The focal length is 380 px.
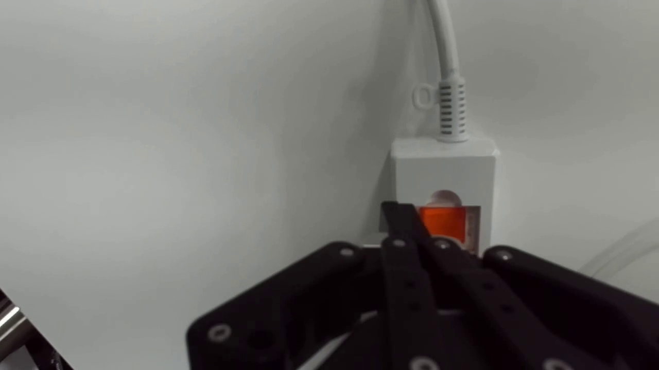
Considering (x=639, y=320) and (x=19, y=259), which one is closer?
(x=639, y=320)

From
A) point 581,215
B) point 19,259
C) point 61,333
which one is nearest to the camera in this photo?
point 581,215

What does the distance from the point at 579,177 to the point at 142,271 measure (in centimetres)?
28.7

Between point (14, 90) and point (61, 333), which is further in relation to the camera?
point (61, 333)

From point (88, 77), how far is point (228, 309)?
0.693ft

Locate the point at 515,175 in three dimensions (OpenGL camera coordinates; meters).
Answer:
(0.099, 0.006, -0.204)

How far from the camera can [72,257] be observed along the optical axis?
28.4 cm

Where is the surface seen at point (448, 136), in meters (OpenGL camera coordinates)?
(0.057, 0.025, -0.184)

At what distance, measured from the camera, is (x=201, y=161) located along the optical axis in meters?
0.237

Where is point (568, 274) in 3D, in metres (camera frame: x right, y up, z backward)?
(0.070, -0.026, -0.112)

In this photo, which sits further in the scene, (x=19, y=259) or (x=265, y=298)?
(x=19, y=259)

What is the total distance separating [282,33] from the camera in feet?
0.667

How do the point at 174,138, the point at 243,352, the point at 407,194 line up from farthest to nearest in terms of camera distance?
1. the point at 174,138
2. the point at 407,194
3. the point at 243,352

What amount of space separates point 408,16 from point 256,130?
104 mm

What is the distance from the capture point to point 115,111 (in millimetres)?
237

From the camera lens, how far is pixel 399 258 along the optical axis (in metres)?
0.119

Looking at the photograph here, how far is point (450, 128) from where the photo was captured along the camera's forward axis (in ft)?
0.600

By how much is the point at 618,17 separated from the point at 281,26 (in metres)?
0.161

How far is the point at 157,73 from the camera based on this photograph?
0.734 ft

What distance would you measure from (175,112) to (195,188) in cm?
4.9

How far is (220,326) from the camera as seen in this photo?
8.7 centimetres

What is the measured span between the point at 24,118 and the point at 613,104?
1.141 feet

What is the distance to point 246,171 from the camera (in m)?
0.234
